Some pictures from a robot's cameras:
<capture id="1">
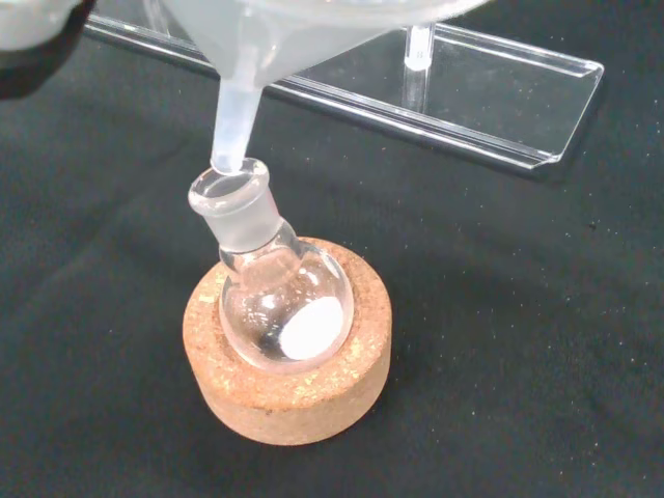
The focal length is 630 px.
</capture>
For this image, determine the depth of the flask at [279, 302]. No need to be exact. 22 cm
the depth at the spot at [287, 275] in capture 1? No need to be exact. 22 cm
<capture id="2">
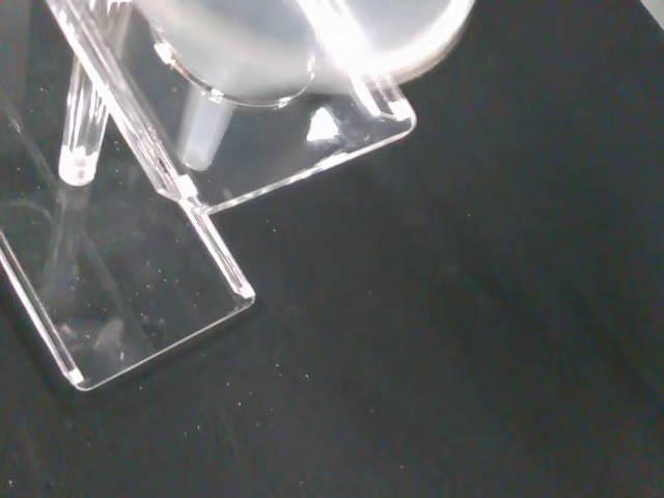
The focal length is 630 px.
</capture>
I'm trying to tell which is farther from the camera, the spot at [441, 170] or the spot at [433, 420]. the spot at [441, 170]
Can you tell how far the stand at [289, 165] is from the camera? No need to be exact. 15 cm
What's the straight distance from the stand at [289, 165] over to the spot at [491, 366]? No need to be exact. 27 cm
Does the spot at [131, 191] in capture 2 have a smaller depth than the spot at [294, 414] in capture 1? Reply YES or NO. NO
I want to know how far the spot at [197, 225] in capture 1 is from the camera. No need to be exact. 31 cm
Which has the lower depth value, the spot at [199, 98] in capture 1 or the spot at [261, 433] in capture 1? the spot at [261, 433] in capture 1
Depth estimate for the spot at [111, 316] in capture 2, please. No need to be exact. 30 cm
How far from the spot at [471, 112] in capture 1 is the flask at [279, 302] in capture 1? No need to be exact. 19 cm
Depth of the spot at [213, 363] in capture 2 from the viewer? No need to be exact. 31 cm
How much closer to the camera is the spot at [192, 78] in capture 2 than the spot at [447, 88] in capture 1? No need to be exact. 22 cm
